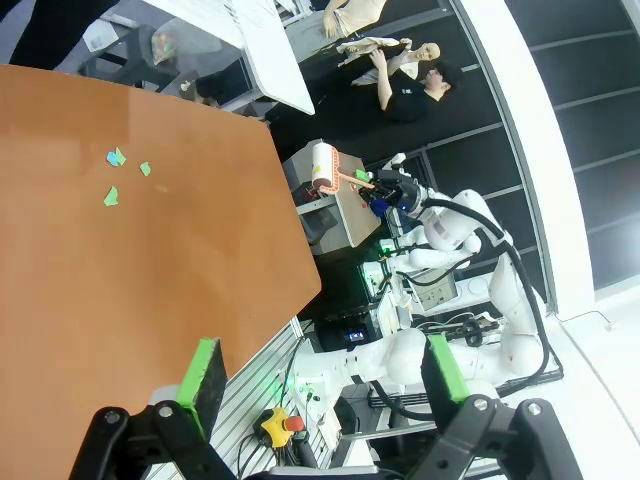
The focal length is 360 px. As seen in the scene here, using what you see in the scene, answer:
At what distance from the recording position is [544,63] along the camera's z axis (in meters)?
2.908

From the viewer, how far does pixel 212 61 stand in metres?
2.143

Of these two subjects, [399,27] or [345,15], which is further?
[399,27]

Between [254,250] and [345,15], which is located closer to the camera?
[254,250]

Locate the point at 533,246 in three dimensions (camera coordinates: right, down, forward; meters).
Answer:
(2.356, 0.012, 3.524)

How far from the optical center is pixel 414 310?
118.16 inches

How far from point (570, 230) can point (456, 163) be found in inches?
55.48

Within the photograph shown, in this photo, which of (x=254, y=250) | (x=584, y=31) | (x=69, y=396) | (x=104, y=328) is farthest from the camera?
(x=584, y=31)

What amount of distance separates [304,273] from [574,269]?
11.308 ft

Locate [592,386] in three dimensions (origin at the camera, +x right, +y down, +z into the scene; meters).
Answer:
(2.233, 1.155, 2.203)

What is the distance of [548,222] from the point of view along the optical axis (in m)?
3.151

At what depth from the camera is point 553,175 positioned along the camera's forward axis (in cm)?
301.7

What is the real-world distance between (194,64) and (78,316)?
7.138 ft

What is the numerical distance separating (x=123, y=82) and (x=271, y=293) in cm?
116.3

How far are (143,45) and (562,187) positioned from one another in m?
3.633

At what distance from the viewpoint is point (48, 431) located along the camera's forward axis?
28.8 cm

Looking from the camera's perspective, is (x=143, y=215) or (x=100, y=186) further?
(x=143, y=215)

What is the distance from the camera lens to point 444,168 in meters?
3.555

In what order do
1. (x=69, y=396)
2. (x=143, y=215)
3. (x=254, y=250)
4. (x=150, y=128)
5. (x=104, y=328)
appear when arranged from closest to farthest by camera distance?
(x=69, y=396)
(x=104, y=328)
(x=143, y=215)
(x=150, y=128)
(x=254, y=250)

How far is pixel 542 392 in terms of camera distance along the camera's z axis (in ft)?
8.253

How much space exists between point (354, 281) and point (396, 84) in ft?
4.169

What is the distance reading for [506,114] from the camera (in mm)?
3102

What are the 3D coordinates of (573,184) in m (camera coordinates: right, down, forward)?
(2.534, -0.608, 2.968)
